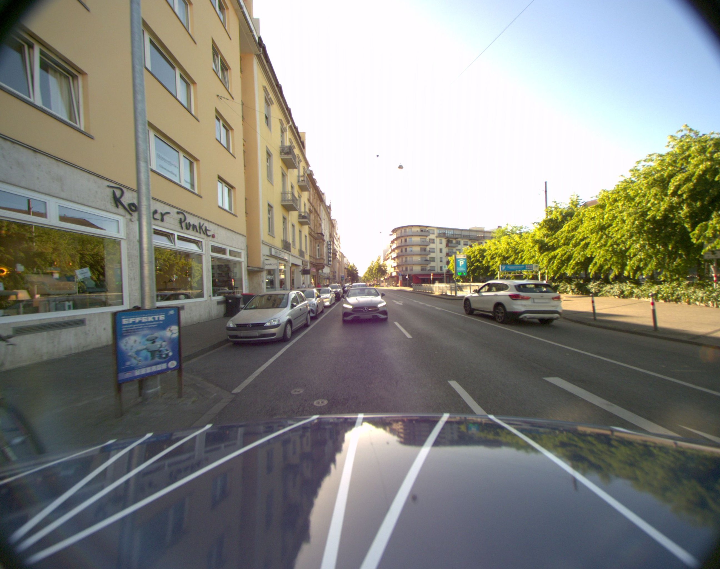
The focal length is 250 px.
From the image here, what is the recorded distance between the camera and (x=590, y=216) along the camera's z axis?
663 inches

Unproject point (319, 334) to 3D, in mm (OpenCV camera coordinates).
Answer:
(-1411, 1600, 8585)

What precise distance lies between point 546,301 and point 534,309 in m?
0.82

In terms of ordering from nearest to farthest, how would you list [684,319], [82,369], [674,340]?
1. [82,369]
2. [674,340]
3. [684,319]

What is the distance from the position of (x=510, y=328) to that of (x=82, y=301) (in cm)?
1179

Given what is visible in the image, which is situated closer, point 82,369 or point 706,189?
point 82,369

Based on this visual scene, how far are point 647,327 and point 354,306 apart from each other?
10478mm

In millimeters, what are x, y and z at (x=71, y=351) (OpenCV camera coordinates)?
(-6555, 1442, 5711)

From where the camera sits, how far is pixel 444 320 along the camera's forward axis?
11435 millimetres

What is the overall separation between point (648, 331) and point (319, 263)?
33454 millimetres

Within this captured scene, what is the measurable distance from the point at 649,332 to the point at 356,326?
9.72 m

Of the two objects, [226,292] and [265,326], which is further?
[226,292]

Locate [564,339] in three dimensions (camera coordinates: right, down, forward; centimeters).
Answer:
(614, 158, 763)

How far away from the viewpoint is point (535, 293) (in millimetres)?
7666

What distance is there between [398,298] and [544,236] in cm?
1472

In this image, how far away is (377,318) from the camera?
9.95 metres

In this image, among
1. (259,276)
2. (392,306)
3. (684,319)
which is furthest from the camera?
(392,306)

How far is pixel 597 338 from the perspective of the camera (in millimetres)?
8042

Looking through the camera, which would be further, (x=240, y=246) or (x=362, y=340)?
(x=240, y=246)

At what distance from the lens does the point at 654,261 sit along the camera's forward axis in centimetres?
1283

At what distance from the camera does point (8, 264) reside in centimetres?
1204

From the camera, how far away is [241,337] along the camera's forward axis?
253 inches

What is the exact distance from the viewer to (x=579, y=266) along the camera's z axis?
18.8 m
